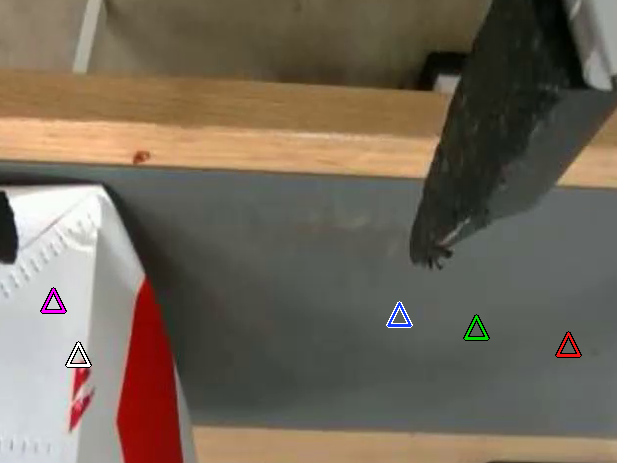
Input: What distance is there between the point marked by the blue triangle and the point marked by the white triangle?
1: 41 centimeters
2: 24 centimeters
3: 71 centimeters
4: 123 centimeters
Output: 2
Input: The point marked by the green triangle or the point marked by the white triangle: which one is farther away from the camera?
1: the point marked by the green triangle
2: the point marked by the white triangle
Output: 1
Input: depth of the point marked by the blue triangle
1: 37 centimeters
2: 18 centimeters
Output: 1
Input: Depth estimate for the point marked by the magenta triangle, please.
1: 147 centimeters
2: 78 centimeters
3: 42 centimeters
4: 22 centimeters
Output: 4
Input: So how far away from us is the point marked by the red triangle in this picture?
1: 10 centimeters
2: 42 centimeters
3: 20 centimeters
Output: 2
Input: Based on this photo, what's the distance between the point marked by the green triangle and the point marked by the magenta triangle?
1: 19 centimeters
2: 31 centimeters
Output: 2
